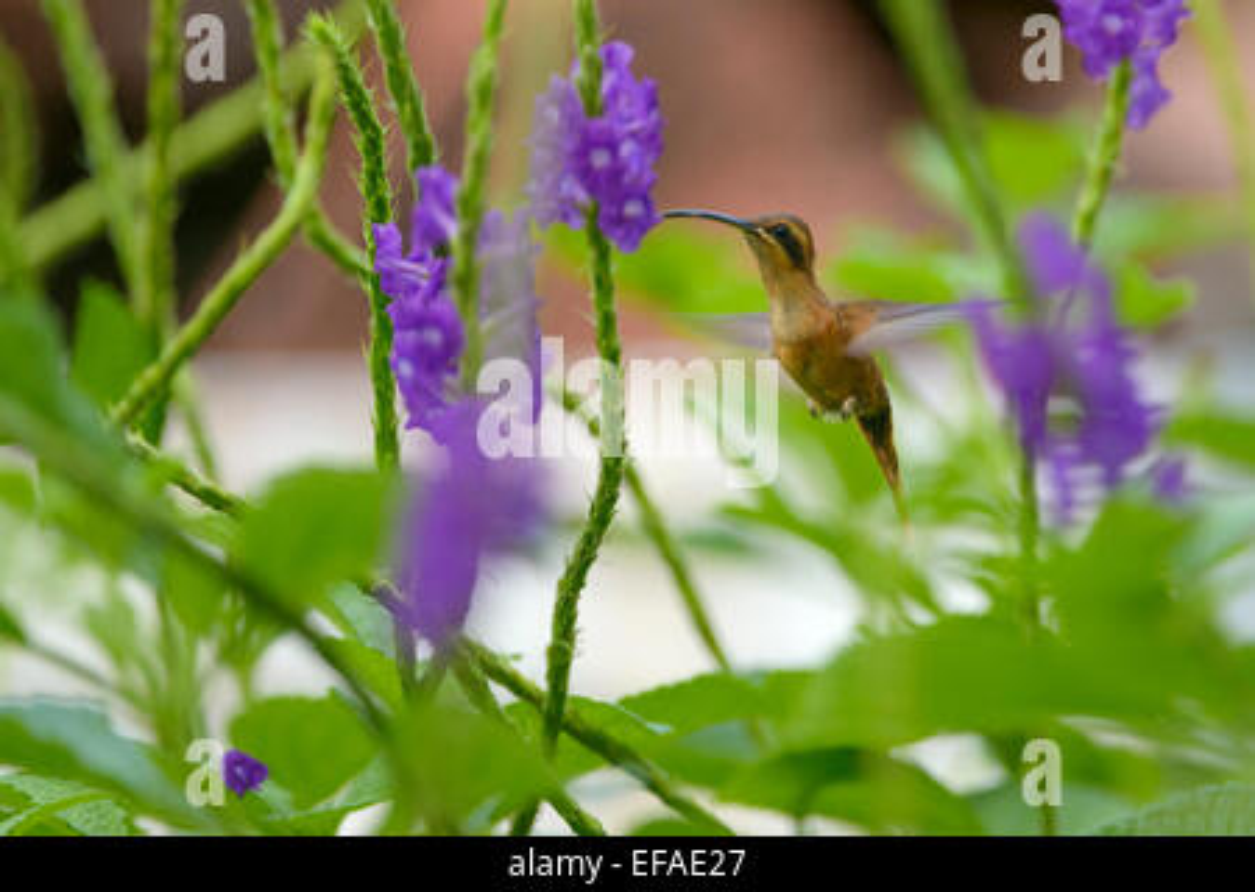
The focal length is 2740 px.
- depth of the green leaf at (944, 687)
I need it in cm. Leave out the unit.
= 54
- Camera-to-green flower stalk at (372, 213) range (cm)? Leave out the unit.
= 54
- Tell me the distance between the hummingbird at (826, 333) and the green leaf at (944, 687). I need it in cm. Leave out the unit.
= 11
